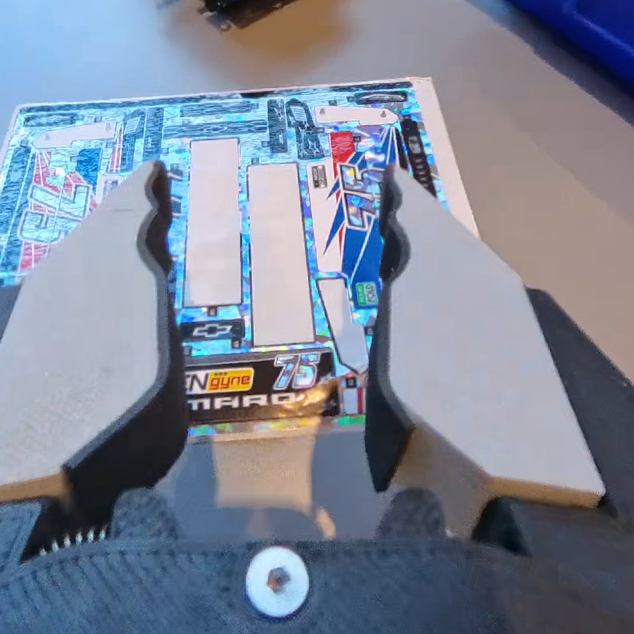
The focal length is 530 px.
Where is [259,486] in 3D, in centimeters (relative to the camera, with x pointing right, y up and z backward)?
(-1.9, -4.9, -17.3)

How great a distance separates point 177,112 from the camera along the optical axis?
0.231 m

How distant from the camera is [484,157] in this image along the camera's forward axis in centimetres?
22.5

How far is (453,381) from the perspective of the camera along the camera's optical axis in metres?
0.080

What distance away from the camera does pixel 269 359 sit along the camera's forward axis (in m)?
0.187

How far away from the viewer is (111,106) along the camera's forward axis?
9.11 inches

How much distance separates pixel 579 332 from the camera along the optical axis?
8.8 cm

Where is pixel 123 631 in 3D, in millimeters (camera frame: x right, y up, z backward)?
(-18, -27, -51)

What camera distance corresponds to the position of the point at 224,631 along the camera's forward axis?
5.2cm

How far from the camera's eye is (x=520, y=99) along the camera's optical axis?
23.9 centimetres

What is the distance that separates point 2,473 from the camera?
0.064 metres

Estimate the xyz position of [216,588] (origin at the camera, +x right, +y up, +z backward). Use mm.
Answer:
(-10, -24, -54)
